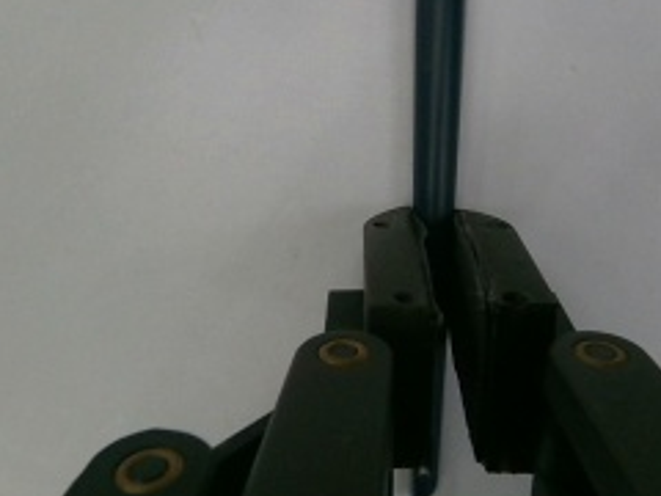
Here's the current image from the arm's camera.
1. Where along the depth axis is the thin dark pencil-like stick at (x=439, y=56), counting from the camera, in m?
Its depth is about 0.097 m.
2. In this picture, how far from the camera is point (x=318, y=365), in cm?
Point (x=318, y=365) sits about 6.7 cm away.
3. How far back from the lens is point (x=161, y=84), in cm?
That's 10.6 cm.
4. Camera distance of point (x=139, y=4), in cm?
Its depth is about 10.4 cm.
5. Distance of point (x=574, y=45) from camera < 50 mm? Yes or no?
no
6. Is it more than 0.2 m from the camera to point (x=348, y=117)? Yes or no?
no
